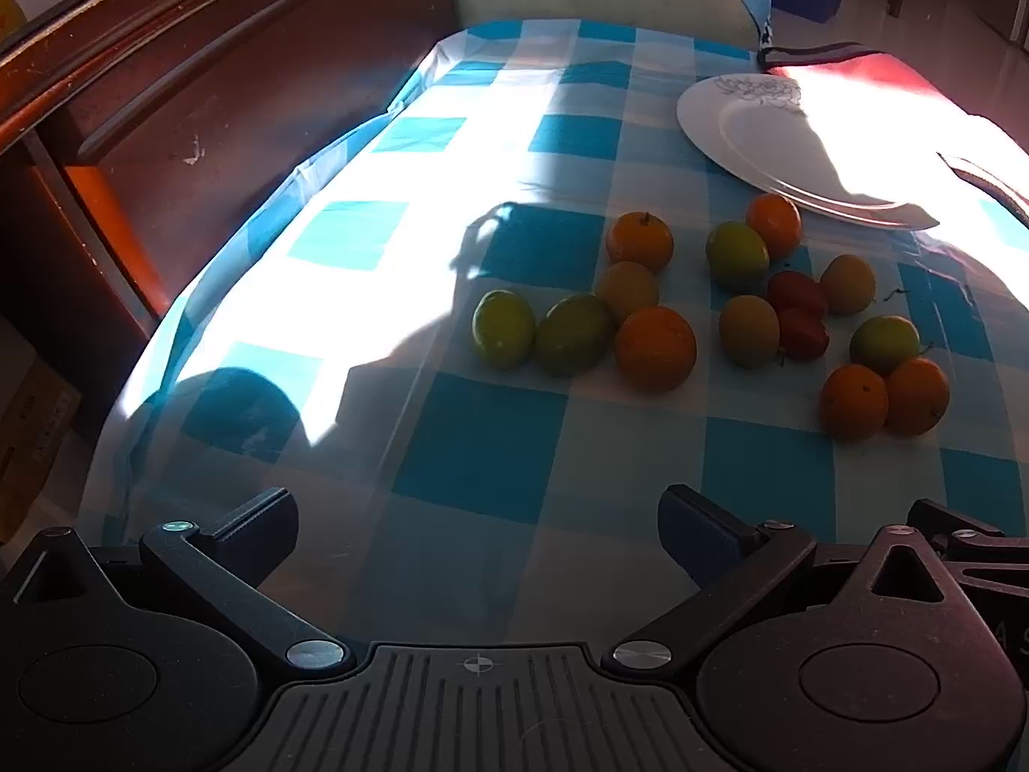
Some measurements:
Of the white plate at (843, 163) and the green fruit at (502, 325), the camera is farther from the white plate.
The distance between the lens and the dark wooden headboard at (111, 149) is 7.5 in.
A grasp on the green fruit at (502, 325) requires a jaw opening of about 1.0 in.
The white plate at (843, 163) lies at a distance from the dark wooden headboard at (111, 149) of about 16.2 in.
